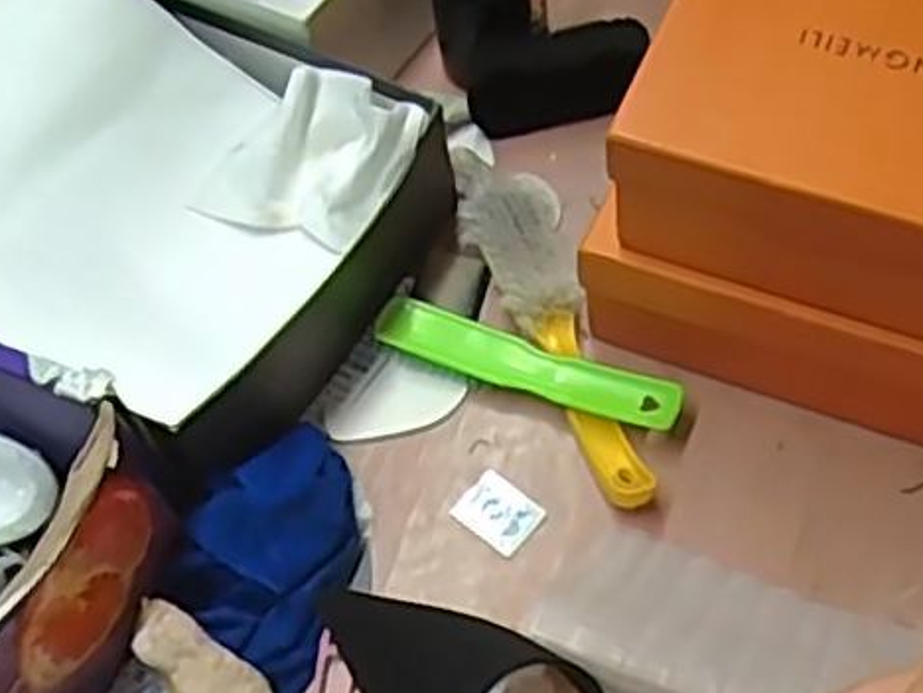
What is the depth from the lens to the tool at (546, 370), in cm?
68.5
